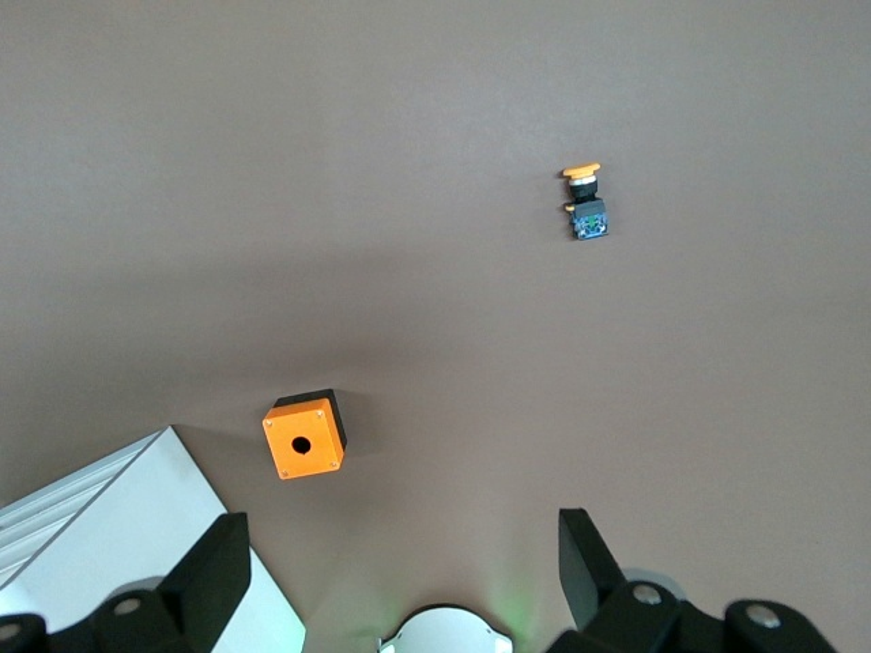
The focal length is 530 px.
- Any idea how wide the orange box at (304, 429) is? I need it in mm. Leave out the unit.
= 84
